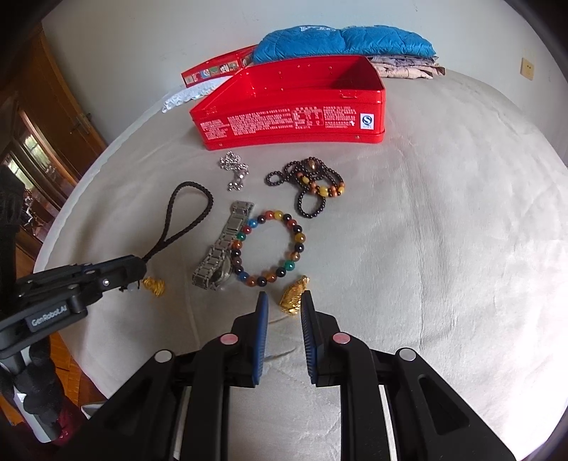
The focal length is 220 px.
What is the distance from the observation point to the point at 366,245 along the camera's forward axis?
0.530 feet

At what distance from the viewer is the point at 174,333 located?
15.5cm

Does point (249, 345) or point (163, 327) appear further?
point (163, 327)

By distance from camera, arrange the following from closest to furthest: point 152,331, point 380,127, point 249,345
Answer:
point 249,345 → point 152,331 → point 380,127

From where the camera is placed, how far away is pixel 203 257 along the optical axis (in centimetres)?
18.8

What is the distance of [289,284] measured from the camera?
0.158 metres

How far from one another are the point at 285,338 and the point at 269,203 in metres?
0.124

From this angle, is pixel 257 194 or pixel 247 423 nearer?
pixel 247 423

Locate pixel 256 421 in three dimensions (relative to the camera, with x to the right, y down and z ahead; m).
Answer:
(-0.018, 0.120, 0.108)

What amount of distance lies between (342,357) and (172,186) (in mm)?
285

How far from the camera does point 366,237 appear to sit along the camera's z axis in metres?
0.165

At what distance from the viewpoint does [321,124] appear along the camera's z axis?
0.223m

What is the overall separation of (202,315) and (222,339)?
3.66 inches

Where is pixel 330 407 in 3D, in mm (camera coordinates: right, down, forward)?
(29, 104, 106)

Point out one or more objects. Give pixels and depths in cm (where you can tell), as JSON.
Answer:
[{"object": "folded blue quilted garment", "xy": [344, 44]}, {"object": "pale bed cover", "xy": [444, 231], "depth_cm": 15.0}, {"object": "wall socket", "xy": [528, 68]}]

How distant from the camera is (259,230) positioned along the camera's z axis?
0.190m

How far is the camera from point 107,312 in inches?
7.05

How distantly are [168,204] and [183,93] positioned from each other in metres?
0.528
